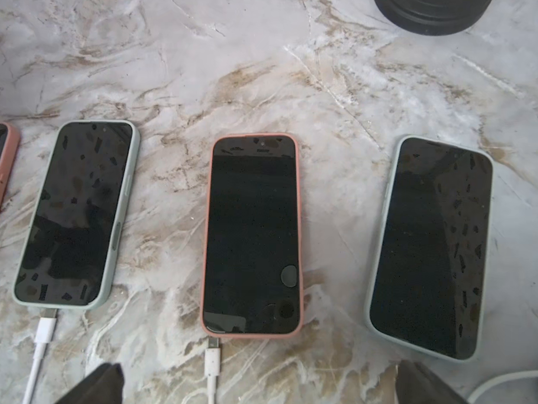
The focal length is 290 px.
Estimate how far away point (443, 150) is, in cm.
23.0
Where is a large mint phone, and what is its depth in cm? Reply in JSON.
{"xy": [71, 246], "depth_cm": 22.6}
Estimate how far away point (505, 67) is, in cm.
26.3
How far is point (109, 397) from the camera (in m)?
0.087
